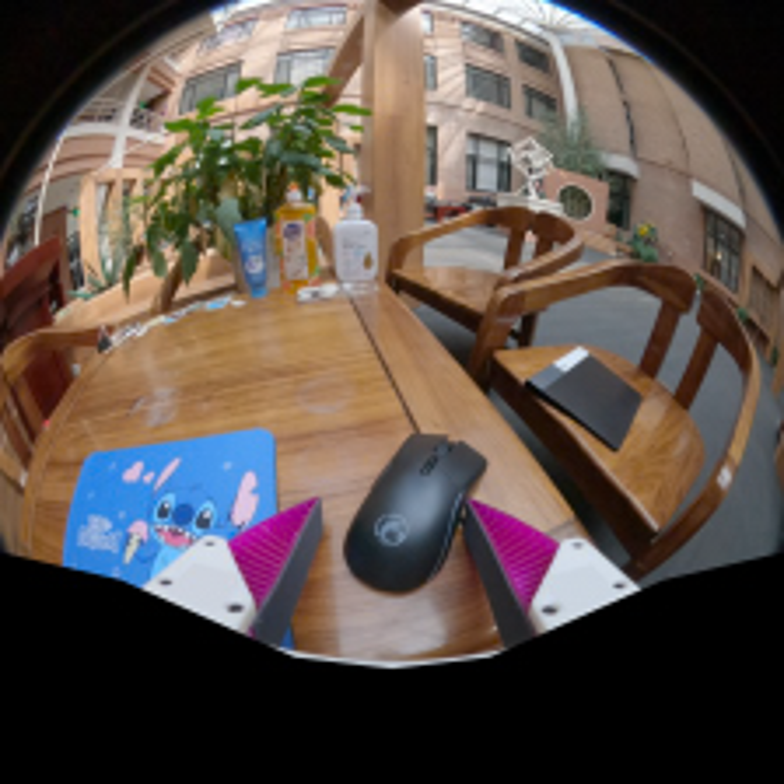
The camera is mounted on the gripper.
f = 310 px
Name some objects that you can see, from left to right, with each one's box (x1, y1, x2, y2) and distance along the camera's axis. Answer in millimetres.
1. blue squeeze tube: [234, 217, 266, 298]; 490 mm
2. yellow bottle: [273, 189, 318, 290]; 514 mm
3. white pump bottle: [332, 200, 378, 294]; 544 mm
4. black computer mouse: [343, 434, 486, 592]; 155 mm
5. wooden chair: [385, 206, 584, 346]; 1021 mm
6. black folder: [528, 346, 640, 452]; 577 mm

